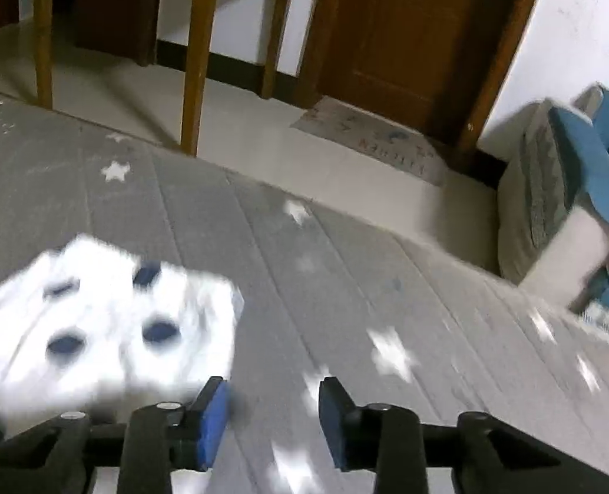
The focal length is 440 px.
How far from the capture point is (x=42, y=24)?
49.36 inches

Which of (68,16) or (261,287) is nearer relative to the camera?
(261,287)

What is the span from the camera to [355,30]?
1.877 meters

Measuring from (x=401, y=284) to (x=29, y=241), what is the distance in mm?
235

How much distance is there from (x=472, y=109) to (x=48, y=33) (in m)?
1.740

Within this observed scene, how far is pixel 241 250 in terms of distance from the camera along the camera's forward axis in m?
0.264

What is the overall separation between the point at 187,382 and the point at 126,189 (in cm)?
15.8

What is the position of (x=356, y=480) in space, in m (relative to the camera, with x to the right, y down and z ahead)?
(0.025, 0.103, 0.174)

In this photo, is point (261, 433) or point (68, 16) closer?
point (261, 433)

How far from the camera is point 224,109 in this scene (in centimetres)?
184.2

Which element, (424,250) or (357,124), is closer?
(424,250)

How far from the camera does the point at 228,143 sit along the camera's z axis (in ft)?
5.373

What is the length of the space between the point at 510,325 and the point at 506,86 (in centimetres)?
169.1

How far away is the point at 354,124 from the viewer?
1.969m

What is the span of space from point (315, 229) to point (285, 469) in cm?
16.4

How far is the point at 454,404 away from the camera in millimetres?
215

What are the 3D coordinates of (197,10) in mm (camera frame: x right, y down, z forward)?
(-299, -701, 1120)

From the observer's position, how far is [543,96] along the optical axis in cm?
157.2

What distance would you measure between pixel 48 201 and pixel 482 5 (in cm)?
197.8

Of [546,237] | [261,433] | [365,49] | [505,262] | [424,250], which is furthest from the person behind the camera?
[365,49]

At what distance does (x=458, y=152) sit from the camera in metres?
1.835

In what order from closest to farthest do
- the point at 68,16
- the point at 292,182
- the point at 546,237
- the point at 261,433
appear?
the point at 261,433 < the point at 546,237 < the point at 292,182 < the point at 68,16

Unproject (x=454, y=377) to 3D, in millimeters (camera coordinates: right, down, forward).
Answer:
(86, 72, 229)
